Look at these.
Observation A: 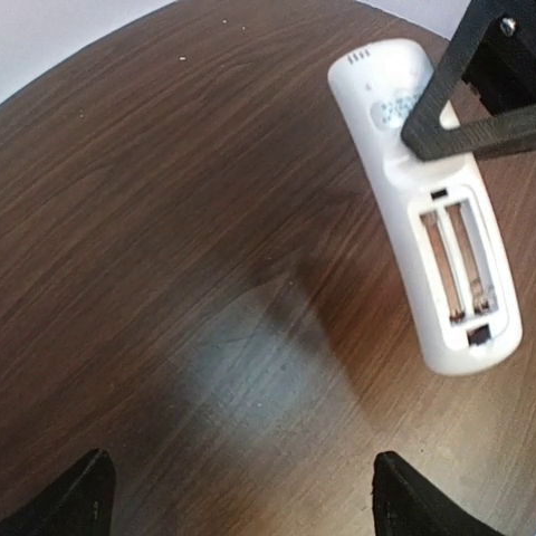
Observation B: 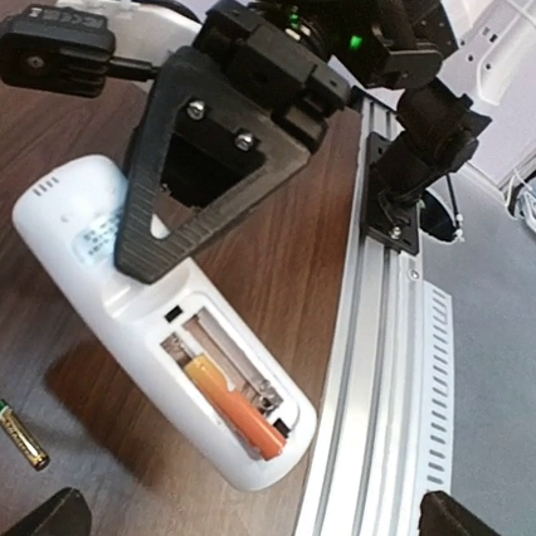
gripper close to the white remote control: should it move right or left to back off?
right
